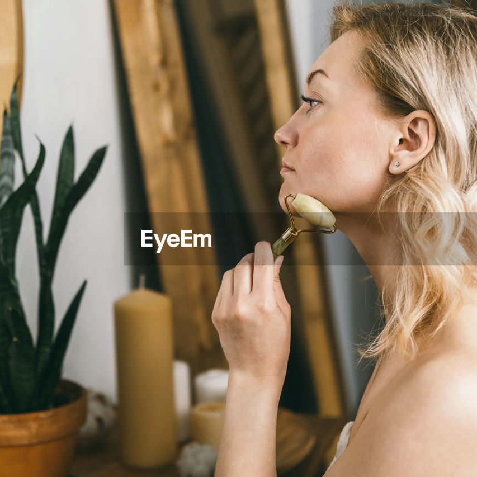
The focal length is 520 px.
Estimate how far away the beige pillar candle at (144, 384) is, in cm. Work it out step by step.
Edges: (141, 275), (150, 468)
Actual span ≈ 32.9 cm
Apparent span = √((150 - 141)² + (468 - 275)²) = 193 px
Depth = focal length · actual span / apparent span = 520 · 32.9 / 193 = 88.6 cm
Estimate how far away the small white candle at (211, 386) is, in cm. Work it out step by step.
Edges: (211, 369), (211, 401)
Actual span ≈ 6.3 cm
Apparent span = 401 - 369 = 32 px
Depth = focal length · actual span / apparent span = 520 · 6.3 / 32 = 102.4 cm
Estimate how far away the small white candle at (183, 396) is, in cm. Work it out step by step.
Edges: (181, 360), (183, 441)
Actual span ≈ 15.9 cm
Apparent span = √((183 - 181)² + (441 - 360)²) = 81 px
Depth = focal length · actual span / apparent span = 520 · 15.9 / 81 = 102.1 cm
